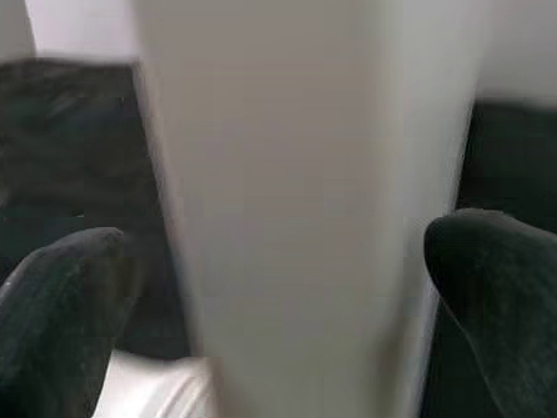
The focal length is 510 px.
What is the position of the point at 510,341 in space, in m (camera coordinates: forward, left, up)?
(0.075, -0.033, -0.019)

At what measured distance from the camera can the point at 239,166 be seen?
0.082 meters

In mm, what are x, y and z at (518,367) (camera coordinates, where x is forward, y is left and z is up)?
(73, -33, -22)

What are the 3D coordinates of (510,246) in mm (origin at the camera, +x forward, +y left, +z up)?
(78, -34, -5)

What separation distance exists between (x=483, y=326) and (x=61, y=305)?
0.063 metres

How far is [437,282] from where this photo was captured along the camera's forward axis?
0.094 metres

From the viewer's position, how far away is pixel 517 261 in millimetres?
75

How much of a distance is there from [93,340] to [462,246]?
0.200 feet

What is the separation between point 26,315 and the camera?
63mm

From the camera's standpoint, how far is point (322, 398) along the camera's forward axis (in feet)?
0.318

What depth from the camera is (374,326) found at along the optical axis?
0.100m

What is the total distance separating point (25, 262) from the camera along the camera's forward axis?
7.3 cm

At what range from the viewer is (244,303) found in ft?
0.313

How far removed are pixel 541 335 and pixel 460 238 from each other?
0.073ft

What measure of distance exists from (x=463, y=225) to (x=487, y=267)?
0.48 inches

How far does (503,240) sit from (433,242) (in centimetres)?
1.5

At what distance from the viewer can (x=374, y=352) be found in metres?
0.103
